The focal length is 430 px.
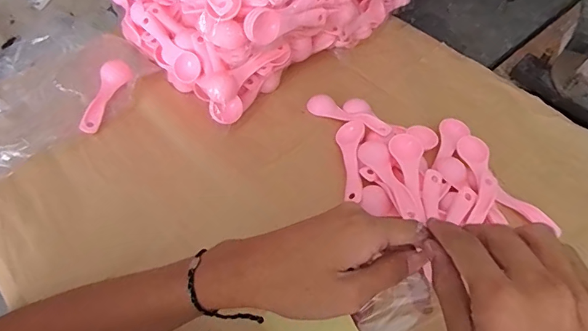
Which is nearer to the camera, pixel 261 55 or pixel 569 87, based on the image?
pixel 261 55

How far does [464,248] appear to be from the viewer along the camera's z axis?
253mm

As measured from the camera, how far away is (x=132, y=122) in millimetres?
518

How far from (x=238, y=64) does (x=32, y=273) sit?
0.973ft

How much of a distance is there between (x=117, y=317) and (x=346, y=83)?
394mm

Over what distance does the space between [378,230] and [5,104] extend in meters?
0.456

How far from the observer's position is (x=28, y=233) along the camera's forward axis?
0.424 m

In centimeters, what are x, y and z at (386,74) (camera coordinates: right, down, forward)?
(12.9, -12.8, 59.2)

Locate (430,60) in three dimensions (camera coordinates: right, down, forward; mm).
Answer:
(198, -154, 618)

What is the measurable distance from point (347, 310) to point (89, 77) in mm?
430

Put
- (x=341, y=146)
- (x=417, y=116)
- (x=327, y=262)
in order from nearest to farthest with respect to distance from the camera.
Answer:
(x=327, y=262) → (x=341, y=146) → (x=417, y=116)

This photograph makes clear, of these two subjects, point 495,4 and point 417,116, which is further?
point 495,4

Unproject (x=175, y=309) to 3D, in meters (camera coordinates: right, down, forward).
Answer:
(-0.081, 0.098, 0.305)

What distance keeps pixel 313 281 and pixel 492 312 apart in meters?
0.101

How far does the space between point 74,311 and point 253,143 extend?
10.04 inches

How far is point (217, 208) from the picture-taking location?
461mm

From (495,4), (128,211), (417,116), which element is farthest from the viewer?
(495,4)

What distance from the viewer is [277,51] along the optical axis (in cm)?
51.0

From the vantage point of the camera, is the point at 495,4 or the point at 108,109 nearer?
the point at 108,109

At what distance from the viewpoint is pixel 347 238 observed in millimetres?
275

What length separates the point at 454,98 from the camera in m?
0.580

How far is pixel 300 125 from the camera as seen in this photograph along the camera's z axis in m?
0.522

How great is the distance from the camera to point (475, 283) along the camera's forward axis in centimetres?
23.5
